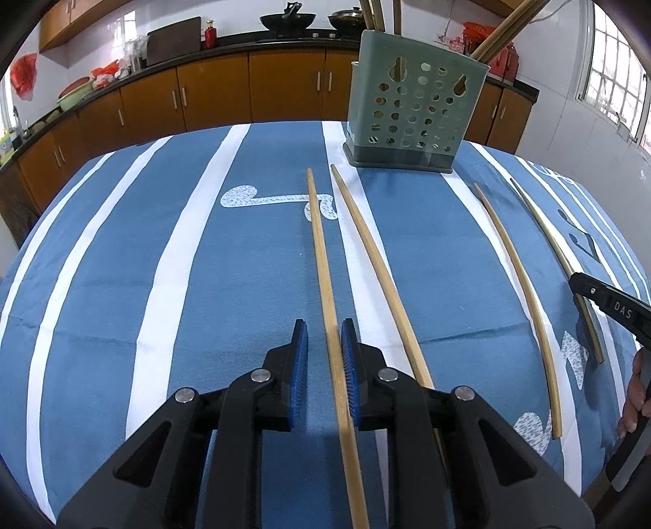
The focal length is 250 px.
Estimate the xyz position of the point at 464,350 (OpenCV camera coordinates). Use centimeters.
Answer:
(8.1, 5.1, 12.5)

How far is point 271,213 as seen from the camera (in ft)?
0.625

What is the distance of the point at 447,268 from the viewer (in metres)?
0.165

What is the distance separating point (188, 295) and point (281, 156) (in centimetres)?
18.0

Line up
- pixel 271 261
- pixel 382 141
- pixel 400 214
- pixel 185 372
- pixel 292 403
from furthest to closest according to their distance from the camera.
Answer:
pixel 382 141 > pixel 400 214 > pixel 271 261 > pixel 185 372 > pixel 292 403

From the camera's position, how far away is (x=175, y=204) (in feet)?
0.639

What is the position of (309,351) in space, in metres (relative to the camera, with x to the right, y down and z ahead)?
(-0.008, 0.045, 0.123)

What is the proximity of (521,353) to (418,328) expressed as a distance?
81 millimetres

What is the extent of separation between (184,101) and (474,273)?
143.5 cm

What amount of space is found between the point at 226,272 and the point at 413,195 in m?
0.175

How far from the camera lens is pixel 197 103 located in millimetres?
985

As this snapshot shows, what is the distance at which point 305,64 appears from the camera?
3.099 feet

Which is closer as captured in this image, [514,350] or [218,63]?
[514,350]

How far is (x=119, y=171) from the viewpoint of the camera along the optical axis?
242 millimetres

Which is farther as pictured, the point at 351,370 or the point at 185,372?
the point at 185,372

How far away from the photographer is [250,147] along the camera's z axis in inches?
10.51

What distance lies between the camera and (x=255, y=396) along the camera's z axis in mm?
66
